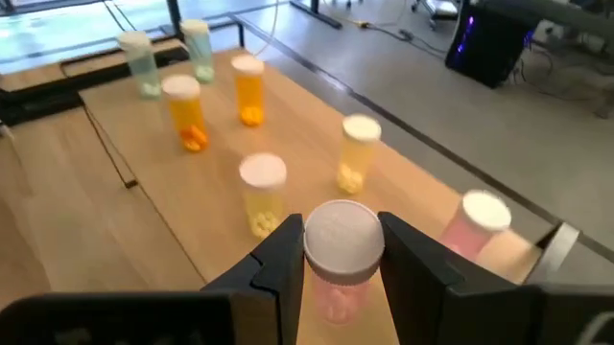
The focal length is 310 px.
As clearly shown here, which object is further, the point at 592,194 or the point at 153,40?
the point at 592,194

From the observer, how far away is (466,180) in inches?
66.00

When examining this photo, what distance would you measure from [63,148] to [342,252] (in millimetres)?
544

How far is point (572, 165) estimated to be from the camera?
184.6cm

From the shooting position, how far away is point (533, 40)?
253.5cm

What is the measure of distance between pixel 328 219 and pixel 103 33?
124.65 inches

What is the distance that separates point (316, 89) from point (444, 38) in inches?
64.28

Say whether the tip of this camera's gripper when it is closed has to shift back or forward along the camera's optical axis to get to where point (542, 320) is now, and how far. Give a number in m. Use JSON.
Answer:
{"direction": "back", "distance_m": 0.072}

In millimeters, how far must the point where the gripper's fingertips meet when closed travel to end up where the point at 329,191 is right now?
147

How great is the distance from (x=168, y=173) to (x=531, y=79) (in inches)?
121.52

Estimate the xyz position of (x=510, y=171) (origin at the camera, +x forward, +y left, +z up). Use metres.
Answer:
(1.763, -1.134, 0.007)

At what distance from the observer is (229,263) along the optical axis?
8.03 inches

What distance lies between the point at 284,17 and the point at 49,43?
76.26 inches

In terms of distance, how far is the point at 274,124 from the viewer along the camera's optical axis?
0.310 metres

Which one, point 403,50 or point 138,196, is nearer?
point 138,196

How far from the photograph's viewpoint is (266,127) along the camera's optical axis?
30.5cm

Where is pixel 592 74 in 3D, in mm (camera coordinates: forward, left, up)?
(2683, -2441, 857)

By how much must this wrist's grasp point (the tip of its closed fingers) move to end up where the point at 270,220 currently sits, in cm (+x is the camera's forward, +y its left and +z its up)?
(9.5, 3.8, -1.3)

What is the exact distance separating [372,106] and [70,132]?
1.848 m

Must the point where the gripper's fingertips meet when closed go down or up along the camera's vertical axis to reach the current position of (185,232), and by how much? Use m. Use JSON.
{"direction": "down", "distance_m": 0.024}

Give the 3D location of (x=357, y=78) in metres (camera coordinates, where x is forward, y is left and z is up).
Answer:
(2.345, -0.339, 0.713)

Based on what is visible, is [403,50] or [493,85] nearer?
[493,85]

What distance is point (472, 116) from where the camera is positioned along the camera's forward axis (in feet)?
6.891

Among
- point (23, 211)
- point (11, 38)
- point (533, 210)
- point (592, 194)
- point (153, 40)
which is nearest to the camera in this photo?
point (23, 211)

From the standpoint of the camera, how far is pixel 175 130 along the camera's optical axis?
28.9cm

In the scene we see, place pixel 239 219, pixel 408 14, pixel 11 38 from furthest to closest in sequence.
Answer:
pixel 408 14, pixel 11 38, pixel 239 219

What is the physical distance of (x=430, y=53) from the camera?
9.021 ft
